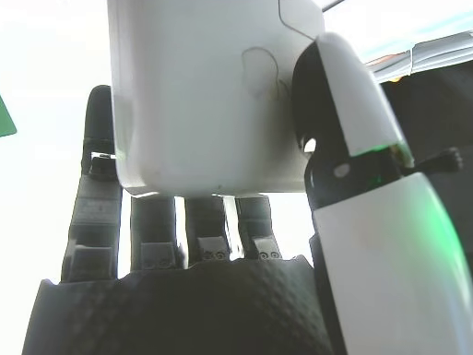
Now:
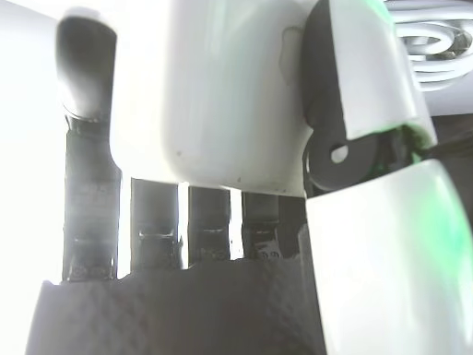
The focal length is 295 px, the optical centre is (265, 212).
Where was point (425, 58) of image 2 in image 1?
[472, 36]
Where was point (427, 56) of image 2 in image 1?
out of view
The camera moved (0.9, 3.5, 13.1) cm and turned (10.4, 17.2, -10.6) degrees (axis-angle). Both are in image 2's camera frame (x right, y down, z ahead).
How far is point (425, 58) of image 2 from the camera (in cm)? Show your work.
Same point in image 1: (472, 36)
Lens distortion: too large to triangulate
Estimated depth ~ 21.8 cm
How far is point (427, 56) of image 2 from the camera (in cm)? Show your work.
Same point in image 1: out of view, so can't triangulate
Estimated depth ~ 21.8 cm
